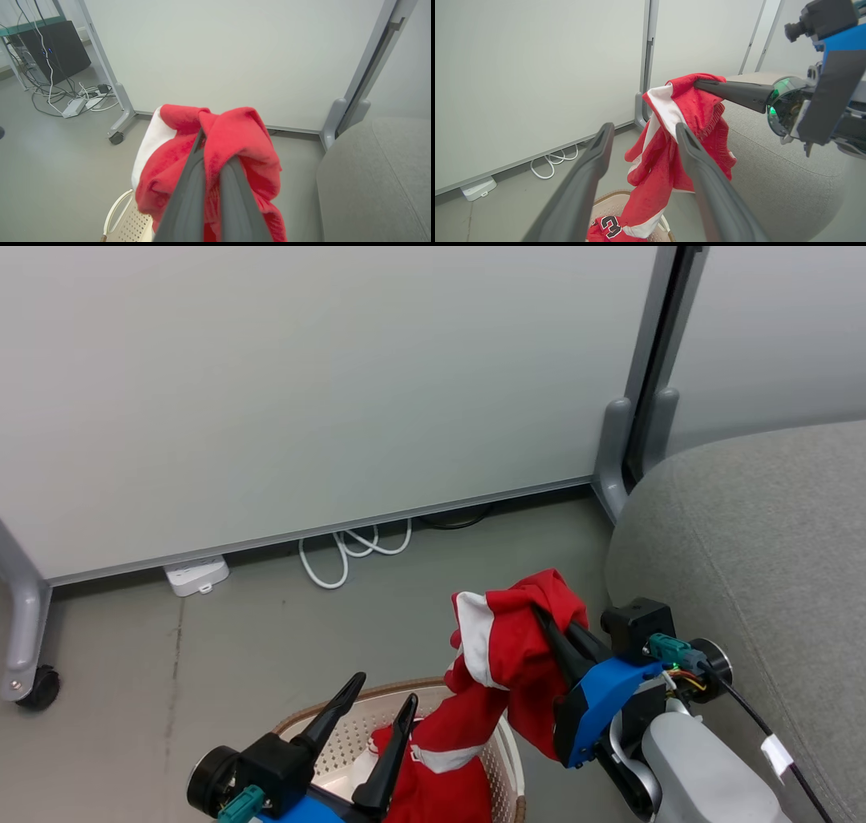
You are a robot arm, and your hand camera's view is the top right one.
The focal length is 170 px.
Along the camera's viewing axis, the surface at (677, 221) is 54.5cm out.
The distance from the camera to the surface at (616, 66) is 71.0cm.
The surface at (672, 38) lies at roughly 83.7cm from the camera.
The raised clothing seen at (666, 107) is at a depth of 18.2cm.
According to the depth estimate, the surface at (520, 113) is 54.8cm from the camera.
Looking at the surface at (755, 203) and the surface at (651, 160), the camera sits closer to the surface at (651, 160).
